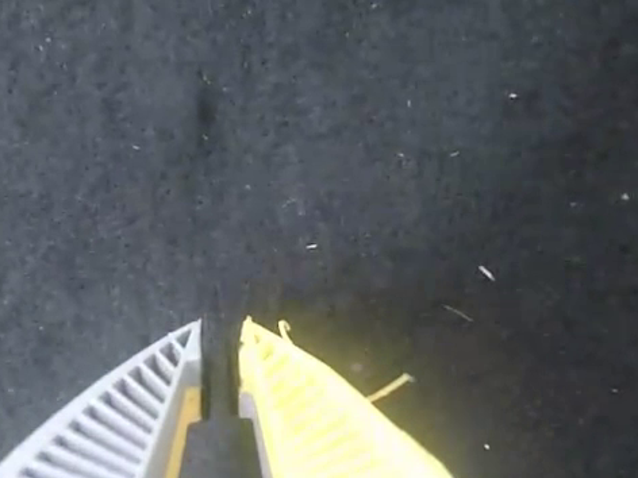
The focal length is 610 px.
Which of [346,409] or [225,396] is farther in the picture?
[225,396]

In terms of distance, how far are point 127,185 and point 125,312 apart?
2.8 cm

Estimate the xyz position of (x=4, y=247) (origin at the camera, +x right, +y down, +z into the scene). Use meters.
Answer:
(-0.072, 0.002, 0.136)

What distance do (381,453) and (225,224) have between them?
0.209ft

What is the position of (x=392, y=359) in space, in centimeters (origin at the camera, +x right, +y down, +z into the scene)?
(1.5, 2.5, 13.0)

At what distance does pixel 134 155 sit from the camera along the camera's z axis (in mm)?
136

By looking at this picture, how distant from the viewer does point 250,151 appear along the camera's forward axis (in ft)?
0.442

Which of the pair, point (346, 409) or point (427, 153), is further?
point (427, 153)

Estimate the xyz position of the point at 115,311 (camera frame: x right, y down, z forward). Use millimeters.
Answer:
(-45, 16, 134)

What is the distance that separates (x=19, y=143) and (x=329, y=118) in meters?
0.071

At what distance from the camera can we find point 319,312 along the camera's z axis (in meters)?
0.132

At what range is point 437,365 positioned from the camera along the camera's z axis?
0.130 metres

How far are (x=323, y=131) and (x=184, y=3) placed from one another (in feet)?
0.142

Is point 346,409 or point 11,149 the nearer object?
point 346,409

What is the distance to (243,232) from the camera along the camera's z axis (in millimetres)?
134

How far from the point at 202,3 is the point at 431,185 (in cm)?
6.5

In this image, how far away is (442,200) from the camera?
13.2cm

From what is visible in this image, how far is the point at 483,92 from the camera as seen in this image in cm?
13.3

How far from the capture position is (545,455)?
12.8 cm

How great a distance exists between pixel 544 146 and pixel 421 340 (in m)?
0.048

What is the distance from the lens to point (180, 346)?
0.112 metres
